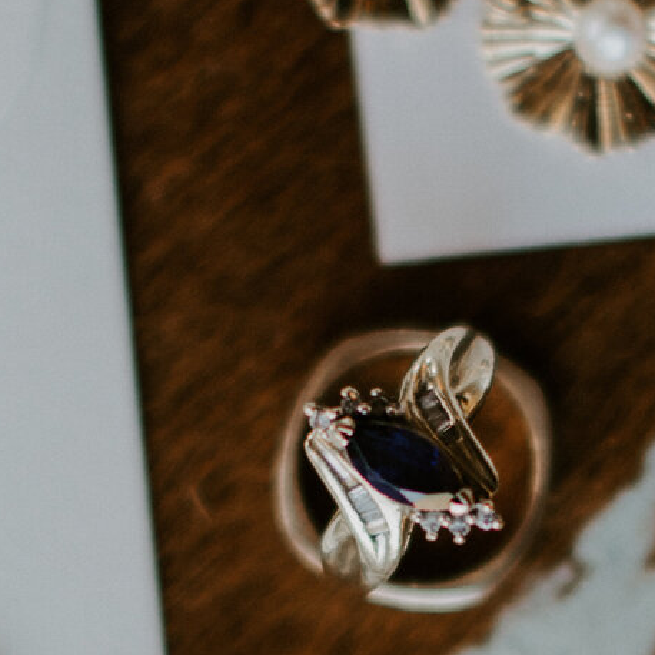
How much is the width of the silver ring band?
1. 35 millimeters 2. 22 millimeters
2
